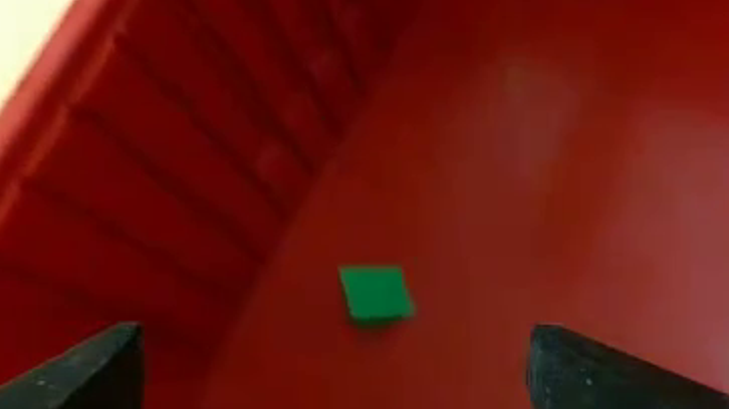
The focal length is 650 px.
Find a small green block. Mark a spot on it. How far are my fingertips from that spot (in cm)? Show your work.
Where the fingertips would meet: at (339, 352), depth ≈ 11.0 cm
Small green block: at (378, 299), depth ≈ 36.2 cm
Forward = object depth - fingertip depth = 36.2 - 11.0 = 25.2 cm
Right of the fingertips ≈ 4.5 cm
Down from the fingertips ≈ 1.5 cm
Distance = sqrt(forward^2 + right^2 + down^2) = sqrt(25.2^2 + 4.5^2 + 1.5^2) = 25.6 cm
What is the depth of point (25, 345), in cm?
26.8
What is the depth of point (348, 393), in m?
0.355
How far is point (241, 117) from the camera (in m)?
0.326
